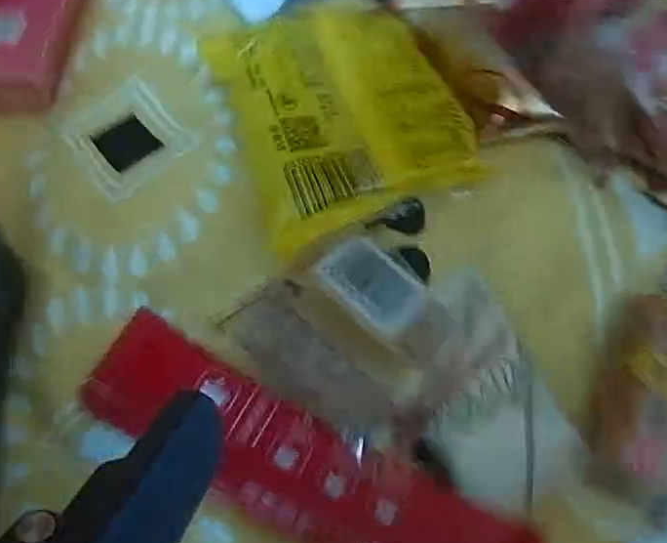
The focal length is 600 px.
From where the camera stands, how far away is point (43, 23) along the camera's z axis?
0.583ft

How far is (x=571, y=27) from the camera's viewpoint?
20.4cm

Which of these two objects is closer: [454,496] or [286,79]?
[454,496]

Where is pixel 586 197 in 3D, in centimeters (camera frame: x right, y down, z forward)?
(9.1, -2.7, 20.2)

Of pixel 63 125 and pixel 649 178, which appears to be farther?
pixel 649 178

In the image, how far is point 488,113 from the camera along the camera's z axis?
0.199m

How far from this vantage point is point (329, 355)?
6.40 inches

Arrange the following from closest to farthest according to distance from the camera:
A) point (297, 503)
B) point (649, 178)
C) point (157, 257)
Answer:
point (297, 503) < point (157, 257) < point (649, 178)

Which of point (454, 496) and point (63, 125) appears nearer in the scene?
point (454, 496)

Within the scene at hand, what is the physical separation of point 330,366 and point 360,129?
0.071m

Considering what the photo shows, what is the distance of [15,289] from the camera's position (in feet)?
0.470

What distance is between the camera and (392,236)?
0.595 ft

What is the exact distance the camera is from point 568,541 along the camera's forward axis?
0.491 feet

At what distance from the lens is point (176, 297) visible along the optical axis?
6.43 inches

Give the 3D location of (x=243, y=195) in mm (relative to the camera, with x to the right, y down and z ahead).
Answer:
(-28, -22, 179)

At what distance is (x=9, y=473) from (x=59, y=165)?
0.091 m

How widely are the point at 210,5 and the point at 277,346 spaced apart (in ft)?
0.421

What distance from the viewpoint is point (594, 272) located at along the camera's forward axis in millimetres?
190

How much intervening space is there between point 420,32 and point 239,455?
0.155m

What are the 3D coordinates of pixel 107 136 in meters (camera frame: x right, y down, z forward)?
(-0.073, -0.041, 0.178)

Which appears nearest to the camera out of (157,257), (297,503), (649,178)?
(297,503)

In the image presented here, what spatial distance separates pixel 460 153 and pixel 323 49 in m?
0.056

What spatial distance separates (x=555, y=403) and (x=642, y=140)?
0.113m
